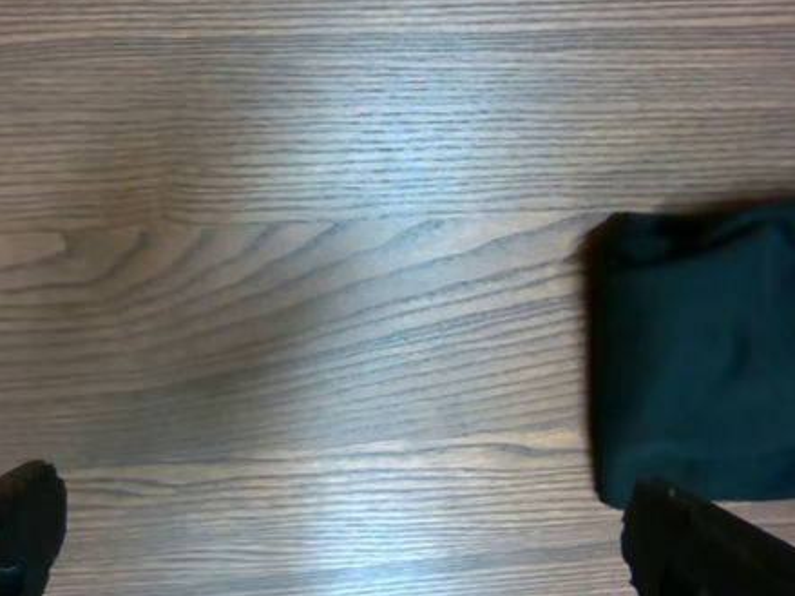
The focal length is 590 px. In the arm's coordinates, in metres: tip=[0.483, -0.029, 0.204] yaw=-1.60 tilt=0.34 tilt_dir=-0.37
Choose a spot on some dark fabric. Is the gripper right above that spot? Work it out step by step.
Dark fabric: pixel (757, 303)
Spot straight below the gripper: (298, 297)
Offset right in the image ≈ 0.250 m
Offset up in the image ≈ -0.003 m
Image right, in the arm's axes = (cos(yaw), sin(yaw)) = (cos(-1.60), sin(-1.60)) = (-0.029, -1.000)
Image up, in the arm's axes = (-sin(yaw), cos(yaw)) = (1.000, -0.029)
Move = offset right × image right + offset up × image up = 0.250 × (-0.029, -1.000) + (-0.003) × (1.000, -0.029) = (-0.010, -0.250) m
Goal = tip + move = (0.483, -0.029) + (-0.010, -0.250) = (0.473, -0.279) m
Distance to move = √((-0.010)² + (-0.250)²) = 0.250 m
Lined up (within 0.02 m)? 0.250 ≥ 0.02, so no
